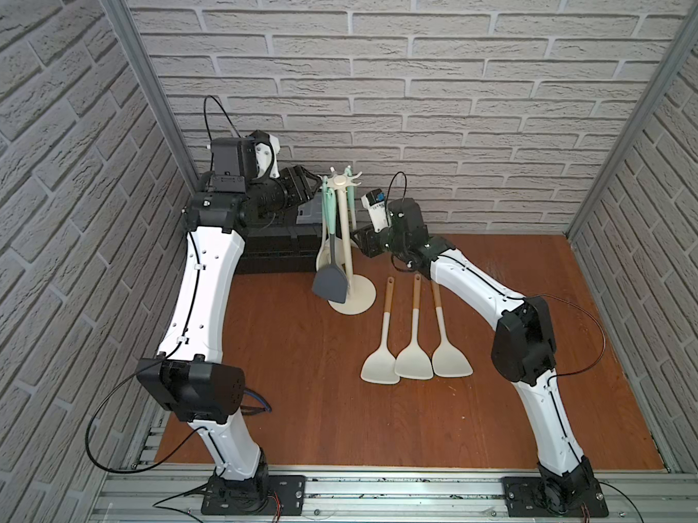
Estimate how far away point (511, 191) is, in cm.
115.3
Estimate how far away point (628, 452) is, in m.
0.82
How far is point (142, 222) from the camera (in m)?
0.87
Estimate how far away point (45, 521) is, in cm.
62.8
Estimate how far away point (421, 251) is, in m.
0.72
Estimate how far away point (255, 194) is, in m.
0.62
